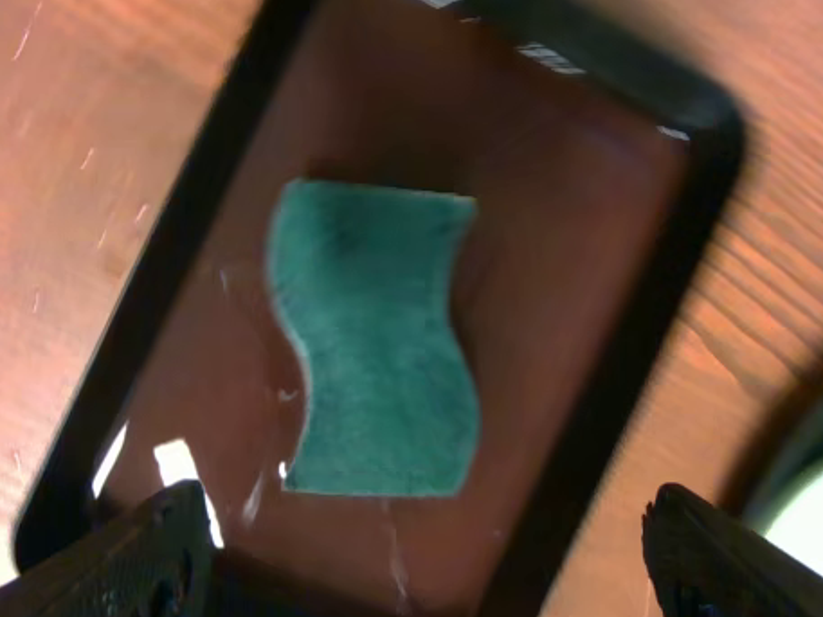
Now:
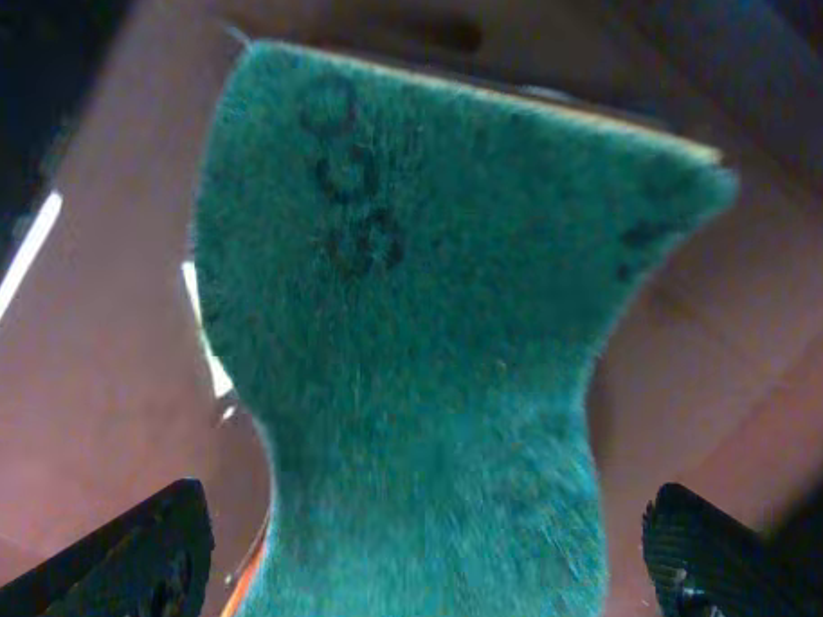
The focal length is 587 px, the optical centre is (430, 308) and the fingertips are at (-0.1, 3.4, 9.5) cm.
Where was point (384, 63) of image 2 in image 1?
[340, 183]
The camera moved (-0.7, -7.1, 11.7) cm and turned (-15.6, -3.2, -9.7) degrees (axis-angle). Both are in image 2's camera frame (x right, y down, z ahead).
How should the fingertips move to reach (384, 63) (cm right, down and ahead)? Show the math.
Match in image 1: (340, 183)
Lens distortion: too large to triangulate
Depth by eye ~ 9.9 cm
Right of the camera = (x - centre x) * depth / focal length = (384 - 430) * 9.9 / 587 = -0.8 cm
Down from the camera = (y - centre y) * depth / focal length = (63 - 308) * 9.9 / 587 = -4.1 cm
From the fingertips = (right, down, depth) - fingertips = (-0.8, -4.1, 9.9) - (-0.1, 3.4, 9.5) = (-0.7, -7.5, 0.4) cm
Between the fingers? no
